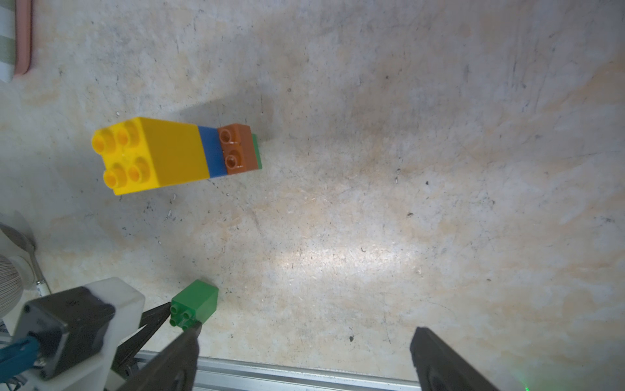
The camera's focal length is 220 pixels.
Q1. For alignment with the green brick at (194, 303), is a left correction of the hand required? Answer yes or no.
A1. yes

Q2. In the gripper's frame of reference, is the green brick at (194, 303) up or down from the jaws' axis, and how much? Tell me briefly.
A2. It's 104 millimeters down in the gripper's frame.

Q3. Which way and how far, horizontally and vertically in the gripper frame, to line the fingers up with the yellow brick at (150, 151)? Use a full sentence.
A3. Move the gripper 79 millimeters to the left and 63 millimeters up.

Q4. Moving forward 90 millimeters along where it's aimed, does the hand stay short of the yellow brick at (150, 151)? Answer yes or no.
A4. no

